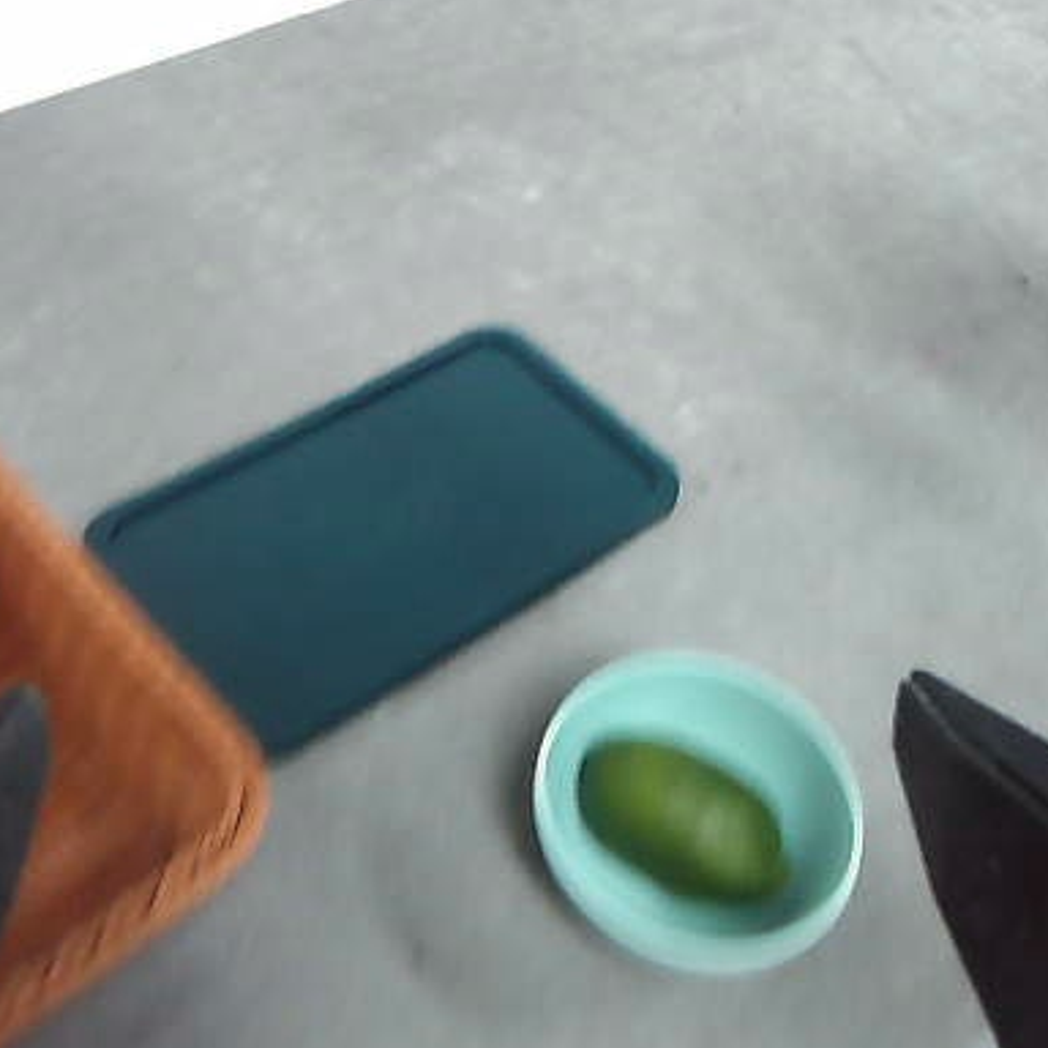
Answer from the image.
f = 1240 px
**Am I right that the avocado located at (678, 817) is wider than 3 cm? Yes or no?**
Yes.

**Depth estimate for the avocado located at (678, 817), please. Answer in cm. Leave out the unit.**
46.4

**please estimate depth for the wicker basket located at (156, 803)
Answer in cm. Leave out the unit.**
48.5

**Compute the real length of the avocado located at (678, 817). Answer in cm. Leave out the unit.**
8.4

